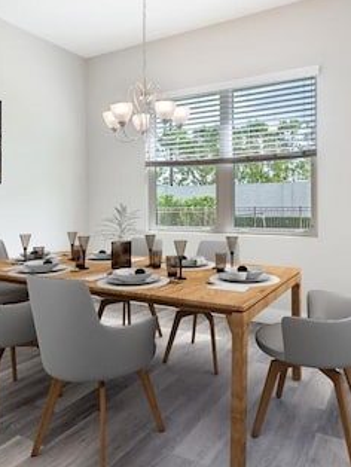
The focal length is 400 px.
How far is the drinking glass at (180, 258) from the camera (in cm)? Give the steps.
Edges: (180, 239), (180, 279)
Actual size ≈ 22.9 cm
Apparent size = 279 − 239 = 40 px
Depth = focal length × actual size ÷ apparent size = 400 × 22.9 ÷ 40 = 229.0 cm
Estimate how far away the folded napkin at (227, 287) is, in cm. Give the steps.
Edges: (209, 284), (248, 289)
Actual size ≈ 19.2 cm
Apparent size = √((248 − 209)² + (289 − 284)²) = 39 px
Depth = focal length × actual size ÷ apparent size = 400 × 19.2 ÷ 39 = 196.9 cm
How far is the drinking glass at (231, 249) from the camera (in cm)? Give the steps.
Edges: (232, 235), (232, 266)
Actual size ≈ 18.6 cm
Apparent size = 266 − 235 = 31 px
Depth = focal length × actual size ÷ apparent size = 400 × 18.6 ÷ 31 = 240.0 cm
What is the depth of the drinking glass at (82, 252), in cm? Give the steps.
Edges: (82, 234), (78, 269)
Actual size ≈ 22.3 cm
Apparent size = √((82 − 78)² + (269 − 234)²) = 35 px
Depth = focal length × actual size ÷ apparent size = 400 × 22.3 ÷ 35 = 254.9 cm
